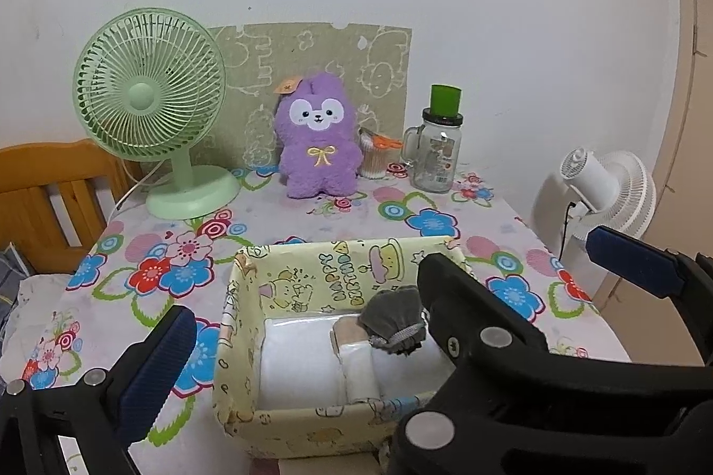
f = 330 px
Input: After a horizontal flip of the image, would the green desk fan sit on the left side of the green lid?
Output: No
Input: In a horizontally flipped copy of this photo, which side would the green lid be on compared with the purple plush toy, left or right?
Output: Left
Input: If the green desk fan gets picked up only if it is not closer to the camera than the purple plush toy, does the green desk fan get picked up?
Output: No
Input: If someone said the purple plush toy is farther from the camera than the green desk fan, would they be right or wrong?
Output: Right
Input: Pushing the purple plush toy away from the green desk fan: right or left, camera view?
Output: Right
